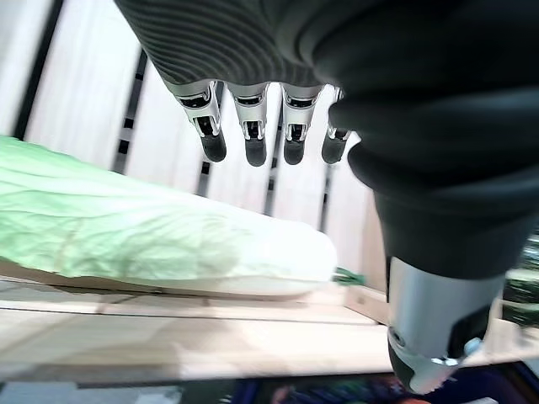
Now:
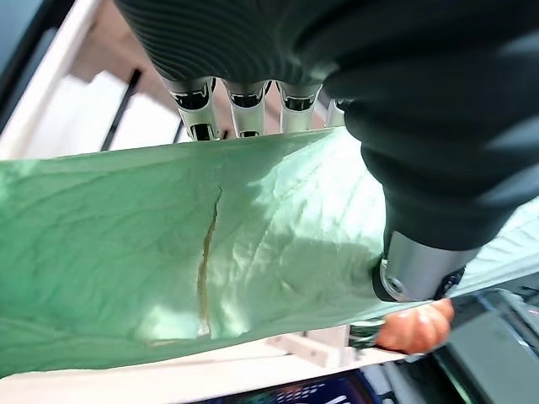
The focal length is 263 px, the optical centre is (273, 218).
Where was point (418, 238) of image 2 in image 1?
on the gripper
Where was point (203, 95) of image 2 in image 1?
on the gripper
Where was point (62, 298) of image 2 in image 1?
out of view
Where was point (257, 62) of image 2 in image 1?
on the gripper
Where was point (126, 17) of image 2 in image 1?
on the gripper
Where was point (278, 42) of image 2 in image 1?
on the gripper
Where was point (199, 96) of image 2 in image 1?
on the gripper
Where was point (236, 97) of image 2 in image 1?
on the gripper
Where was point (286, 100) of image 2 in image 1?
on the gripper
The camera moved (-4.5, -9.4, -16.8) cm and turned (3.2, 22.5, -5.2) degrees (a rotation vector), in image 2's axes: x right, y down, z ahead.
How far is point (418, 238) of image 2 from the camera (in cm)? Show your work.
In image 1: it moves with the camera, so can't triangulate
Depth ≈ 7.0 cm
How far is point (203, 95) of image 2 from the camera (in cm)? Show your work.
In image 1: it moves with the camera, so can't triangulate
Depth ≈ 11.5 cm
